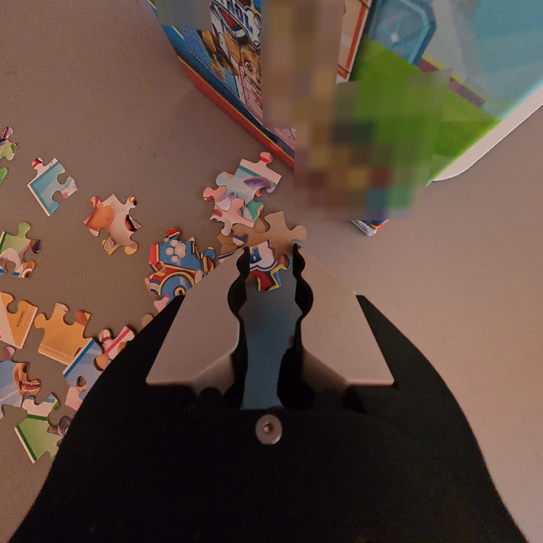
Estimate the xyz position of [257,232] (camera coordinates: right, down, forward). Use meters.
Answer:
(-0.010, -0.027, 0.161)

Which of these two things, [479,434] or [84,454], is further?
[479,434]

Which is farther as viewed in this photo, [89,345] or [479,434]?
[89,345]

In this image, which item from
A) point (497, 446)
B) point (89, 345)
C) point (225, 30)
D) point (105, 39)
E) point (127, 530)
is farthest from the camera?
point (105, 39)

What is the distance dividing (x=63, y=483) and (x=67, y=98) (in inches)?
10.96

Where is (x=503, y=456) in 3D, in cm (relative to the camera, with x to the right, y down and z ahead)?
(12.8, 10.3, 12.6)

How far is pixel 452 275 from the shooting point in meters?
0.140

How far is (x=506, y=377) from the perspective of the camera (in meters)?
0.130

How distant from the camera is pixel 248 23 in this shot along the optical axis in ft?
0.265

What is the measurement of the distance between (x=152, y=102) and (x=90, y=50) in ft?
0.277

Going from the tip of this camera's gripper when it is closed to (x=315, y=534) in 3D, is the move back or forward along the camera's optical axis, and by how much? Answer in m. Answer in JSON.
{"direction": "back", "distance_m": 0.116}

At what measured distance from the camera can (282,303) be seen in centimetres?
15.3

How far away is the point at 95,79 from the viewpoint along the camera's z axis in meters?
0.194

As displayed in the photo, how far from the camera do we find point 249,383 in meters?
0.150

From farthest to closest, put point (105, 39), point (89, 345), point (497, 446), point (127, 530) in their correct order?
point (105, 39) → point (89, 345) → point (497, 446) → point (127, 530)

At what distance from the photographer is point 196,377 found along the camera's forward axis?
0.063 meters

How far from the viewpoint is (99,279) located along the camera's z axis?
17.4 centimetres

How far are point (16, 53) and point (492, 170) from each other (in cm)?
40.3

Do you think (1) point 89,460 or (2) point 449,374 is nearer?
(1) point 89,460

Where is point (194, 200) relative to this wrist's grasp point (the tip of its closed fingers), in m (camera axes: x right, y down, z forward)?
(-0.058, -0.038, 0.018)

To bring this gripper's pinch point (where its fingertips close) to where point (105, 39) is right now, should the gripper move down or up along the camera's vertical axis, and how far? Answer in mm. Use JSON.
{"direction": "up", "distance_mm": 186}

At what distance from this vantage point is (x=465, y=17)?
0.133ft

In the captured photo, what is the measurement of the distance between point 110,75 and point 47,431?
28.4 centimetres

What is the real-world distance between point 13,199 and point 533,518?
41.2 centimetres

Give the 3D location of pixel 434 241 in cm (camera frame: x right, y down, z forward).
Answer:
(10.3, -1.9, 14.4)

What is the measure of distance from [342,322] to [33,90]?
321 millimetres

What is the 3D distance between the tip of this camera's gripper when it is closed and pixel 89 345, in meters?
0.152
